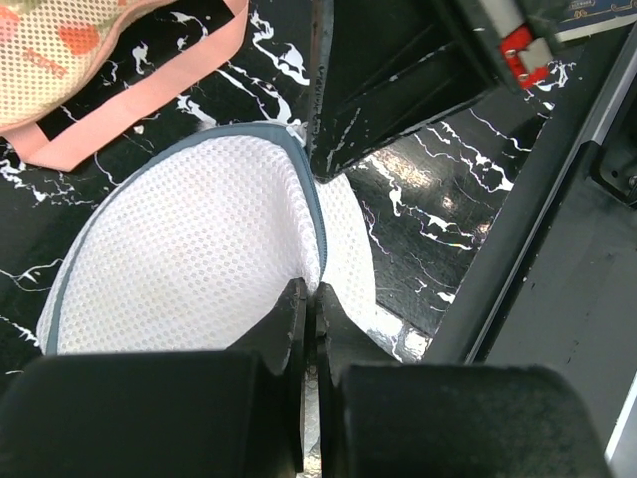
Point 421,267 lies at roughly 29.1 cm from the camera.
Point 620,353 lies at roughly 30.7 cm from the camera.
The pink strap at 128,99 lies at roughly 26.3 cm from the camera.
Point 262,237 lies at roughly 15.6 cm from the camera.
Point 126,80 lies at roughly 27.1 cm from the camera.
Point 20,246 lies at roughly 24.6 cm from the camera.
